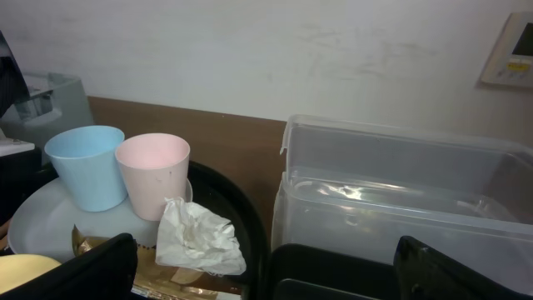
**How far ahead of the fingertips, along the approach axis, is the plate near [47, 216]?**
0.17 metres

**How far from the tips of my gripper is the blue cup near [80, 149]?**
0.31 metres

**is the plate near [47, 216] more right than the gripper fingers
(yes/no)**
no

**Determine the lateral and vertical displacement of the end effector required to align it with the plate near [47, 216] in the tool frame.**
0.25 metres left and 0.13 metres down

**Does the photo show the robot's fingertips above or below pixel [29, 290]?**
above

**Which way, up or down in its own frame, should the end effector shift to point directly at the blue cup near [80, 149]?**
down

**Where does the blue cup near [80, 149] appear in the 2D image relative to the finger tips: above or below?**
above

